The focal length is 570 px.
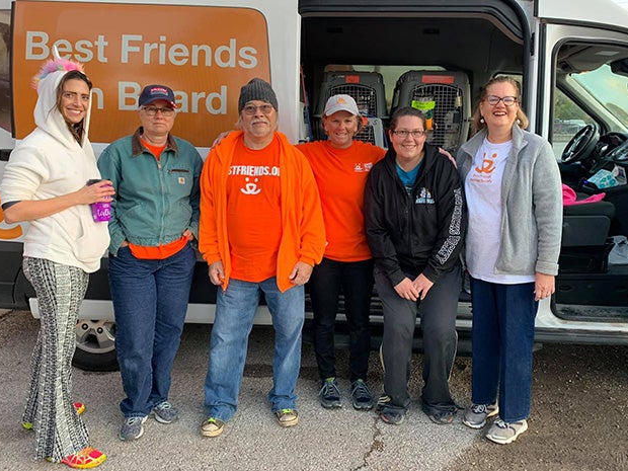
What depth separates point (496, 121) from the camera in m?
2.37

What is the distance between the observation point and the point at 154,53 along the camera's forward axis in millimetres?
2793

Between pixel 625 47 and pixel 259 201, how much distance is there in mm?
2013

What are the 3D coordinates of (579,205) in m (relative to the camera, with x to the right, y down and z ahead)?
(1.59, -0.18, 3.35)

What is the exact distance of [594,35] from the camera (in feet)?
9.13

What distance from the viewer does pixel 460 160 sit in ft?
8.65

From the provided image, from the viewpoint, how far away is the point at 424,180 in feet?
8.25

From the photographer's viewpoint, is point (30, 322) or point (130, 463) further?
point (30, 322)

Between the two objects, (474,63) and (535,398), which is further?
(474,63)

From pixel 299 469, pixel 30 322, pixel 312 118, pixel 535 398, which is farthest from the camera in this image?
pixel 312 118

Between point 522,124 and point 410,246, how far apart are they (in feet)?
2.38

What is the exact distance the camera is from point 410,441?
8.53 feet

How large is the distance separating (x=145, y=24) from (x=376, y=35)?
2.63 m

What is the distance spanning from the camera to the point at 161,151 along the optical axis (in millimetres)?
2474

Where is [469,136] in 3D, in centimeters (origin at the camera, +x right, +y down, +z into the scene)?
(125, -80, 453)

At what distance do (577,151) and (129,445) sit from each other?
3.91 meters

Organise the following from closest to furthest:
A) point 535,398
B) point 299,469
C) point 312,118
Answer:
1. point 299,469
2. point 535,398
3. point 312,118

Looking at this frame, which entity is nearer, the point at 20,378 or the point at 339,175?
the point at 339,175

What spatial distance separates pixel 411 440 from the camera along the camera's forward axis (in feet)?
8.55

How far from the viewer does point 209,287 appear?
2.98 metres

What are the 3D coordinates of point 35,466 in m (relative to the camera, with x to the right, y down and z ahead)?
(-1.17, 0.98, 2.42)

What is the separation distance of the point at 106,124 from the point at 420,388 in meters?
2.16

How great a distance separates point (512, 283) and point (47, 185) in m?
1.93
